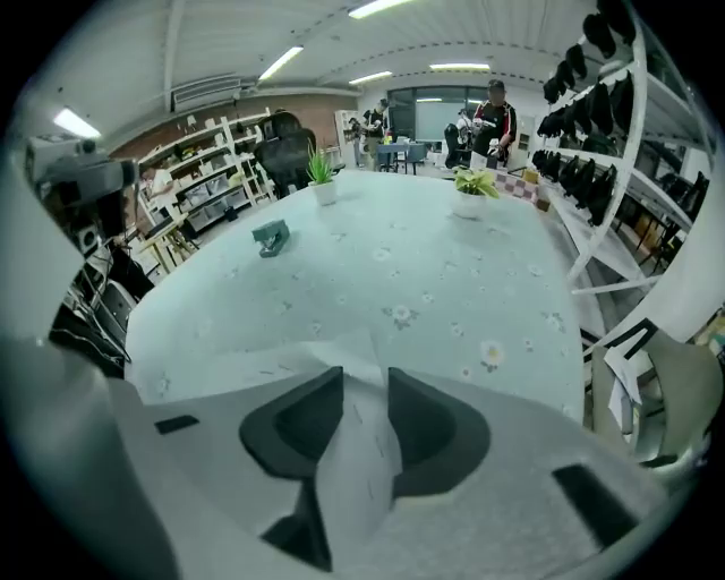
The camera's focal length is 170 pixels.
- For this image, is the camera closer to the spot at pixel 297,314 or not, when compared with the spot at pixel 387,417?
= No.
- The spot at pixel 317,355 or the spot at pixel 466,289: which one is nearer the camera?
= spot at pixel 317,355
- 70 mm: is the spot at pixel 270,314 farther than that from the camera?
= Yes.
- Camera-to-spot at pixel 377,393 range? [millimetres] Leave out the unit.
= 100
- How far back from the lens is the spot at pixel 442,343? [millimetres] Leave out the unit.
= 119
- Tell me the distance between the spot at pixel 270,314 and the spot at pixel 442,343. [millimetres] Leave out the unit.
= 158
